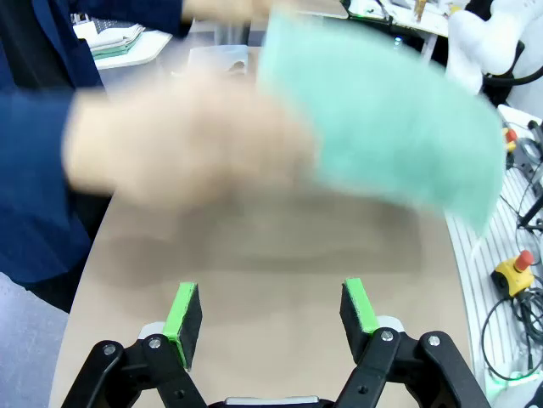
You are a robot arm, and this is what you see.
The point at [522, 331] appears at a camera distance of 49.2 centimetres.
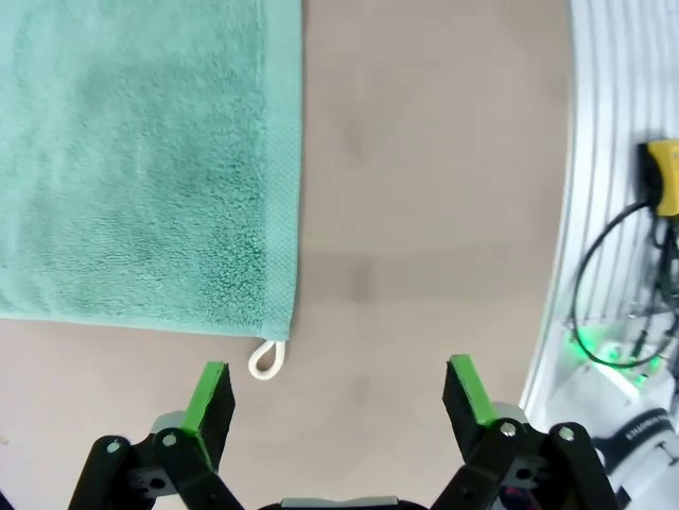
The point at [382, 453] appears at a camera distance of 26.2 centimetres.
